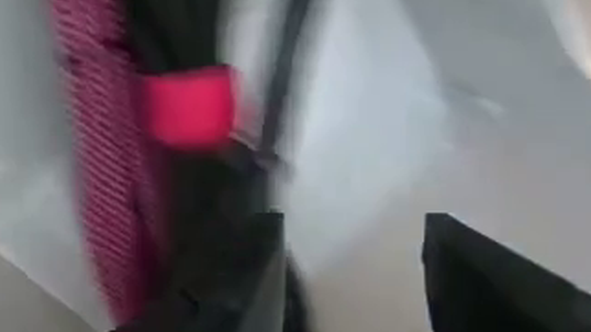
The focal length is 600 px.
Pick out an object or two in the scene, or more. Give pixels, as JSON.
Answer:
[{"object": "coiled red-and-black cable", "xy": [100, 77]}]

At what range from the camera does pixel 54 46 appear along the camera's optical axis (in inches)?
5.32

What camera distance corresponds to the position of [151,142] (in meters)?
0.127

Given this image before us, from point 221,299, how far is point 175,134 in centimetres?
5.9

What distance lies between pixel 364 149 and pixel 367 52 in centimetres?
3.0

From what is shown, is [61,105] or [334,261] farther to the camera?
[334,261]

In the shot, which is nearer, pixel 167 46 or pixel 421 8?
pixel 167 46

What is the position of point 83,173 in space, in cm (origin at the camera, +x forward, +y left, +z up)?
(13.0, 4.6, -0.2)

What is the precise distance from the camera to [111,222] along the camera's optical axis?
133 millimetres

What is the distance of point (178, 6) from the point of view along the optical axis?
0.120 m

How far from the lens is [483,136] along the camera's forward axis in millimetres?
183

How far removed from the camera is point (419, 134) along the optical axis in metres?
0.188

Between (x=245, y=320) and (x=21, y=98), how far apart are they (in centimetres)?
9.4

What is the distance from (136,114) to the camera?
4.96 inches

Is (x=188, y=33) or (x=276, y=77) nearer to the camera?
(x=188, y=33)

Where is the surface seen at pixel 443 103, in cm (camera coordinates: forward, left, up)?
(18.6, -4.6, 2.0)

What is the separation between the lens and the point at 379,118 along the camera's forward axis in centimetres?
18.1

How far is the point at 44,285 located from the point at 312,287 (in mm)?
80
